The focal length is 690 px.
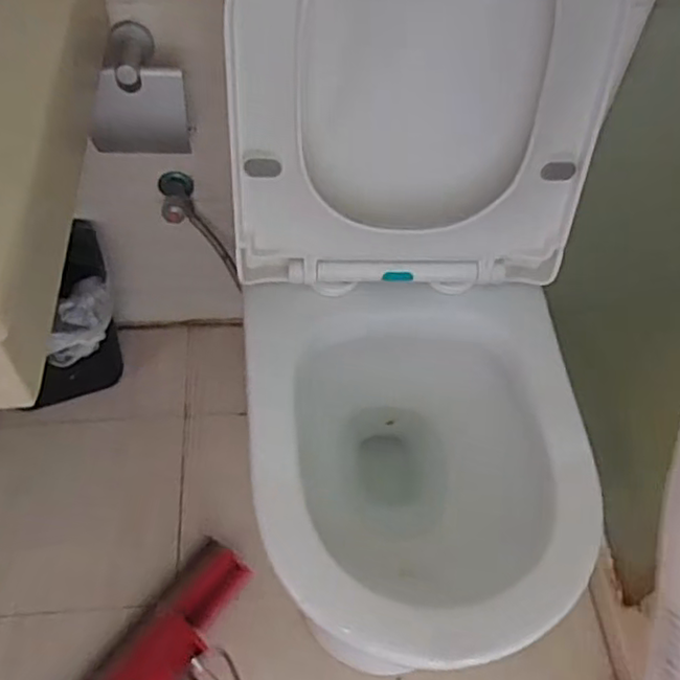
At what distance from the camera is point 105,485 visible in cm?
96.9

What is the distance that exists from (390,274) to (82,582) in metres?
0.58

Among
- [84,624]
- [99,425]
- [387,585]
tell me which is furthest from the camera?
[99,425]

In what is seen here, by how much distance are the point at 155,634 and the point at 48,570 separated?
19.2 centimetres

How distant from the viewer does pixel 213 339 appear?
1166mm

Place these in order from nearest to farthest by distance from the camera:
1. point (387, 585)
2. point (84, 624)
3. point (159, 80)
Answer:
point (387, 585)
point (159, 80)
point (84, 624)

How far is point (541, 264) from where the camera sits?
2.457 ft

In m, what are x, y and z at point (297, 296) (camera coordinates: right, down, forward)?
(-0.046, -0.047, 0.742)

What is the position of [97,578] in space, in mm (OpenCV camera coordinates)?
(-321, 316, 911)

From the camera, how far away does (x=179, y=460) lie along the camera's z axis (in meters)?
1.02

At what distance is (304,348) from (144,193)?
373 millimetres

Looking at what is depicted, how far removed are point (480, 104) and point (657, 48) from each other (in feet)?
1.24

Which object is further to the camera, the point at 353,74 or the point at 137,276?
the point at 137,276

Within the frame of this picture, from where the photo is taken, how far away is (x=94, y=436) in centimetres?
100.5

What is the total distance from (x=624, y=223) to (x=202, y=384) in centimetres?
74.9

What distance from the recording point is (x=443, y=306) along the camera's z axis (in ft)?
2.49

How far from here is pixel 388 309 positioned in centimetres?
75.6

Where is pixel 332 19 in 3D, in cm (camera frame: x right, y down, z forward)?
(-0.7, -27.7, 59.4)

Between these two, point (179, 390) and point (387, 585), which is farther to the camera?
point (179, 390)

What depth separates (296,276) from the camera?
0.74 meters

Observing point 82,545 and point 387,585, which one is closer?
point 387,585

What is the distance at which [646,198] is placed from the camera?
1.11 meters

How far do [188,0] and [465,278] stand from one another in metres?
0.43
